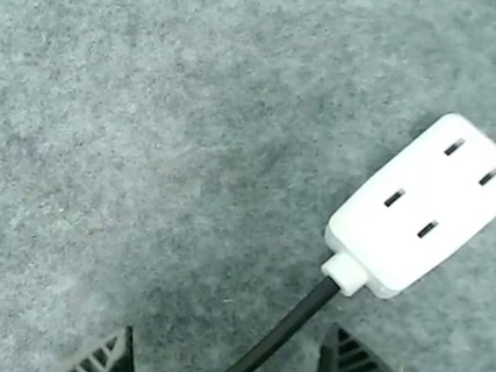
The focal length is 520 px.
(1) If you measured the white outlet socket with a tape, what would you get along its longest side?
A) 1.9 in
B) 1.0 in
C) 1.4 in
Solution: A
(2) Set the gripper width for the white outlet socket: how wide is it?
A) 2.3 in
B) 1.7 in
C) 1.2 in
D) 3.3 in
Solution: C
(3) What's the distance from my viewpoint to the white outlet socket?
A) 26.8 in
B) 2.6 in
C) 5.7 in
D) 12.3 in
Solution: C
